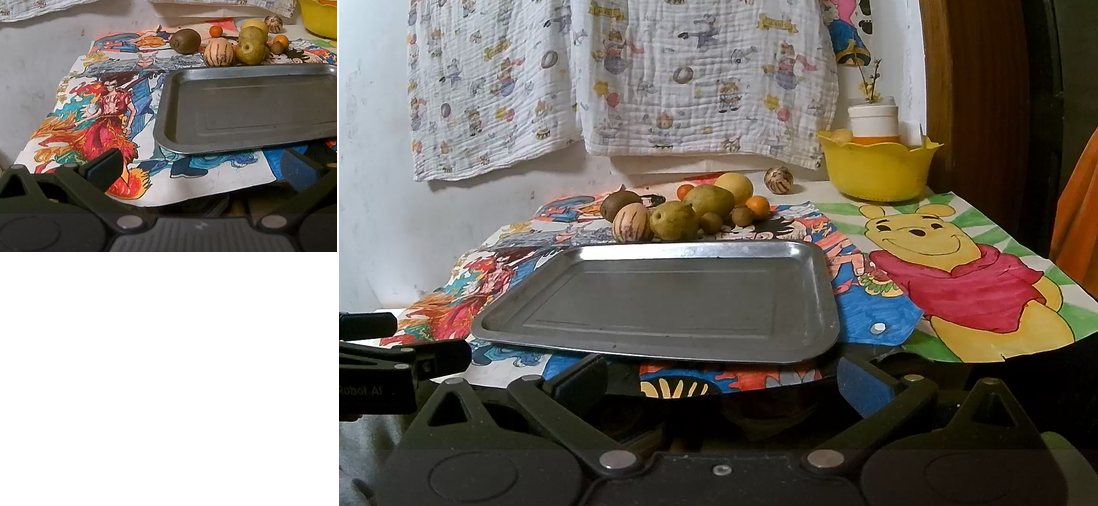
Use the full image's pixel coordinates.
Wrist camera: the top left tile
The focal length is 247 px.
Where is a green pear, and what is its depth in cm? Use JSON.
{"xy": [250, 52], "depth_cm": 39.0}
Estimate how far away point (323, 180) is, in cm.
8.4
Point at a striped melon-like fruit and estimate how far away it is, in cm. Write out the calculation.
Position in the image: (218, 55)
Edges: (203, 52), (234, 51)
Size in pixels = √((234 − 203)² + (52 − 51)²) = 31 px
Real size ≈ 5.0 cm
Depth = focal length × real size / size in pixels = 247 × 5.0 / 31 = 39.8 cm
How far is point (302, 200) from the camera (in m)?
0.070
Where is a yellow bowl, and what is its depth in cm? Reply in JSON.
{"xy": [331, 19], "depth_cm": 53.0}
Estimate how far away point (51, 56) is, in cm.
60.4
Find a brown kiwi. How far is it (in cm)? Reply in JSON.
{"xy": [185, 40], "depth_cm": 47.2}
